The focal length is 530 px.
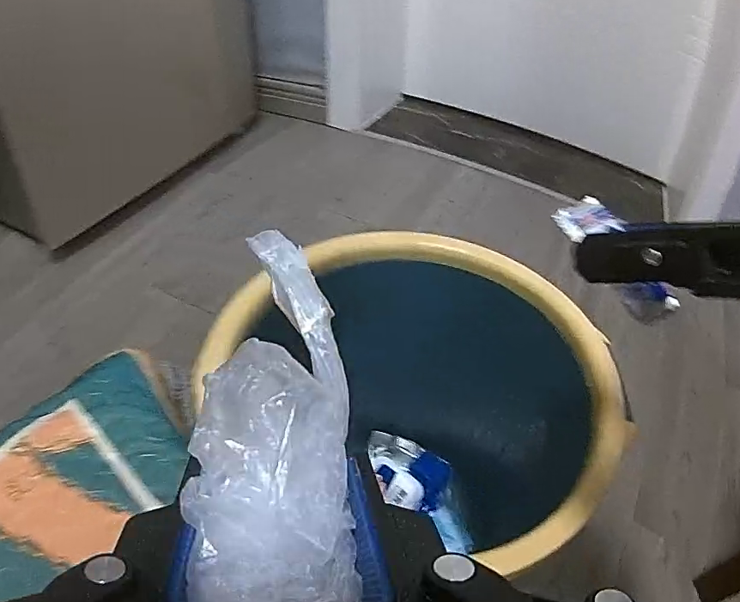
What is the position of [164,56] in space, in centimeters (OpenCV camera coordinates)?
(-32.9, -42.4, 77.9)

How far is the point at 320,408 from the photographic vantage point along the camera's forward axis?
124 mm

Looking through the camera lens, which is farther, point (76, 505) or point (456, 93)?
point (456, 93)

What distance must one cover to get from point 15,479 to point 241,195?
710 mm

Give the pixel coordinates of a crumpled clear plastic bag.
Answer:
(277, 554)

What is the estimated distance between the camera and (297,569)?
87 millimetres

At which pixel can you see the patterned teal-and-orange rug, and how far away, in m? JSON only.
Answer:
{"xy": [12, 513], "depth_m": 0.238}

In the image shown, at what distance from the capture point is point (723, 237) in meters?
0.113

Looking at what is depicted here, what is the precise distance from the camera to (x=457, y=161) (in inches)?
40.76

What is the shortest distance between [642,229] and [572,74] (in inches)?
41.51

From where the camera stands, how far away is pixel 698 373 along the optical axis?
2.207 ft

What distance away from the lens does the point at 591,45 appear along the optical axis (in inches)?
38.18

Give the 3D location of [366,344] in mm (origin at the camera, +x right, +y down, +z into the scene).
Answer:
(-3, 36, 432)

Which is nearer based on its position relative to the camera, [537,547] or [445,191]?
[537,547]

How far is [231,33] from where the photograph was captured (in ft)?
2.974

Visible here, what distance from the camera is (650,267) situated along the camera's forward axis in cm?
15.7

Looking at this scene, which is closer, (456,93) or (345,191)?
(345,191)

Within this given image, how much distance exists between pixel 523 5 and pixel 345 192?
0.596m

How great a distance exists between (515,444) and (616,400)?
139 millimetres
